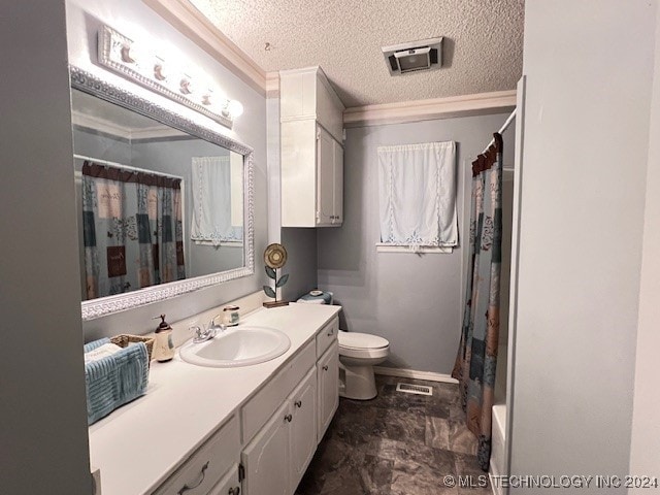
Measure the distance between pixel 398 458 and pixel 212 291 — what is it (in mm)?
1449

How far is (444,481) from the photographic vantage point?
167 centimetres

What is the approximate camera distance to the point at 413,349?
9.13 ft

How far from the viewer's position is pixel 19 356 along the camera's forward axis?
365 millimetres

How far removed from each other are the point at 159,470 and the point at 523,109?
1.44 meters

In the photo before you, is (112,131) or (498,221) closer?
(112,131)

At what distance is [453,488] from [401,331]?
1276mm

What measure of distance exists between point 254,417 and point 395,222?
2037mm

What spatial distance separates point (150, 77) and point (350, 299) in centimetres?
223

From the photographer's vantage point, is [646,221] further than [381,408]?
No

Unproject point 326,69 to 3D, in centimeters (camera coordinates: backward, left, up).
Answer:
(-207, 2, 118)

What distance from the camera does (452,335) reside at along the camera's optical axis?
8.76ft

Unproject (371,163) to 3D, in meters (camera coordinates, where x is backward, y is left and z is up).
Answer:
(-2.80, -0.38, 0.76)

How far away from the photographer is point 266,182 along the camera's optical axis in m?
2.20

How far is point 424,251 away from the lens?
2.70 metres

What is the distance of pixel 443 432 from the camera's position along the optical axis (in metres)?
2.05

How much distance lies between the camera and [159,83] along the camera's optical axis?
1.33 m

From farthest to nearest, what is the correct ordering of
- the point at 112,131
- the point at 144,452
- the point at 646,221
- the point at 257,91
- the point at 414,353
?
the point at 414,353 > the point at 257,91 > the point at 112,131 > the point at 144,452 > the point at 646,221

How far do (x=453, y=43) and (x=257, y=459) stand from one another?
2.24 metres

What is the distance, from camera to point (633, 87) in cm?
60

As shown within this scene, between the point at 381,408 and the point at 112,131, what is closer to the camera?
the point at 112,131

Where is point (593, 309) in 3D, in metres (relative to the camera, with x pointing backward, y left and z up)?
(-0.72, -0.61, -0.14)

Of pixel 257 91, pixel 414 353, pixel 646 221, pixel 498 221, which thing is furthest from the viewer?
pixel 414 353
